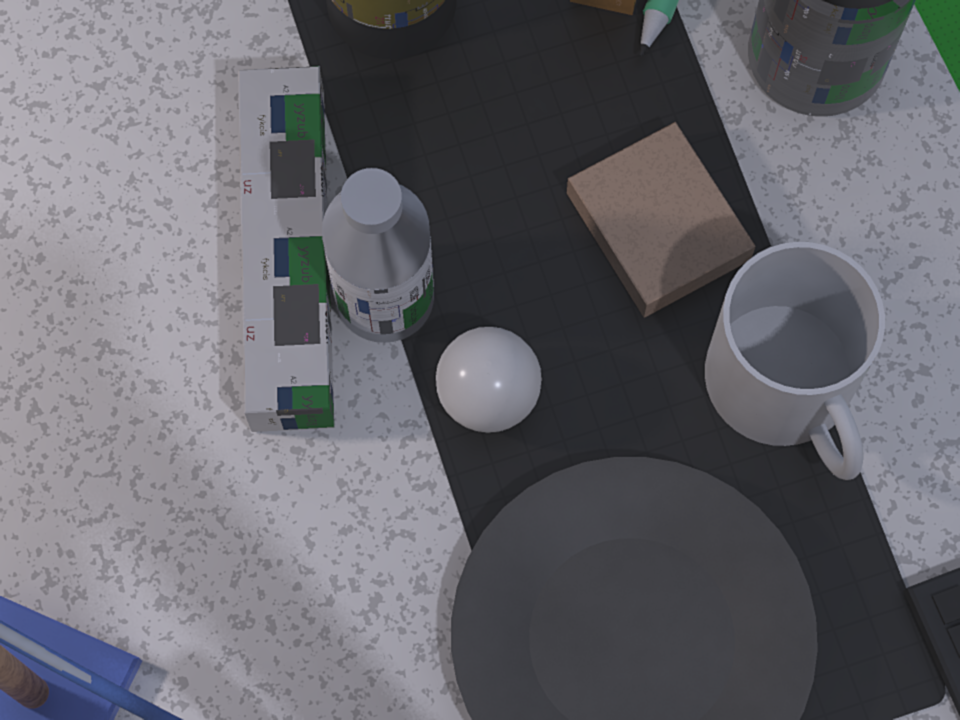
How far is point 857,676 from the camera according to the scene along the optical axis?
3.728 feet

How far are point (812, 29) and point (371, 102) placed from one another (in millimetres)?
261

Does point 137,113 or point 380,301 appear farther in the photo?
point 137,113

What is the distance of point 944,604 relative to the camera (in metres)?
1.131

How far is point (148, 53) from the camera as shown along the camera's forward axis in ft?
4.096

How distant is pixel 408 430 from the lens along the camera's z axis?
3.869 ft

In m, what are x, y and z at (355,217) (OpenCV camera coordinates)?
(-0.061, -0.070, 1.057)

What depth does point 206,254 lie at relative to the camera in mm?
1211

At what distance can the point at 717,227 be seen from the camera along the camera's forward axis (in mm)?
1189

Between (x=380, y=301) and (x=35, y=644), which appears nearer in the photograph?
(x=35, y=644)

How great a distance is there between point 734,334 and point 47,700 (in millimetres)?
419

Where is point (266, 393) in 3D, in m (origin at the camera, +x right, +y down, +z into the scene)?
(-0.114, 0.018, 1.145)

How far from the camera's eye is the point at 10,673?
1.036 m

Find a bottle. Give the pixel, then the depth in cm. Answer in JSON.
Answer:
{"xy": [379, 257], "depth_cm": 108.4}

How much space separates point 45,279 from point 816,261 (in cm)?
42.8

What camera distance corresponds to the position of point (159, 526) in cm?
116.3

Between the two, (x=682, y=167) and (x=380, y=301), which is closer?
(x=380, y=301)

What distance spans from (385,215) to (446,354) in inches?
4.56
